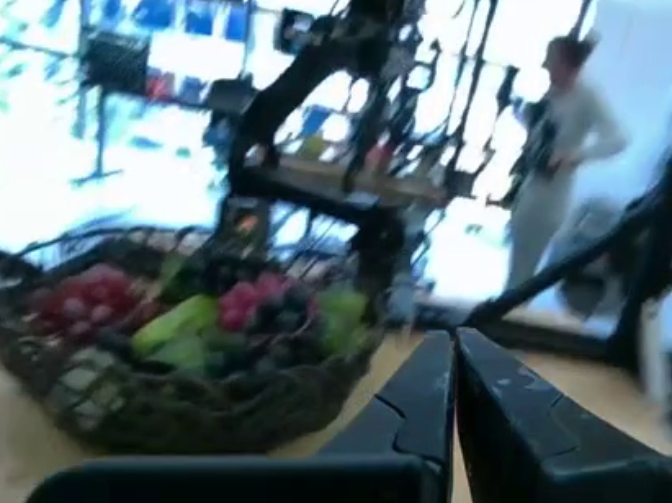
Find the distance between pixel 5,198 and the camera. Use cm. Estimated at 371.6 centimeters.
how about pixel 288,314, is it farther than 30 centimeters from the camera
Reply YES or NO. YES.
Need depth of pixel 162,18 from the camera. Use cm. It's about 402.9 centimeters away.
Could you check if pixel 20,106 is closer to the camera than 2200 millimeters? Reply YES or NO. NO.
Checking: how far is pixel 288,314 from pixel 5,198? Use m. Best guess: 3.931 meters.
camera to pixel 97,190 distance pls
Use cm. Roughly 425.4 centimeters.
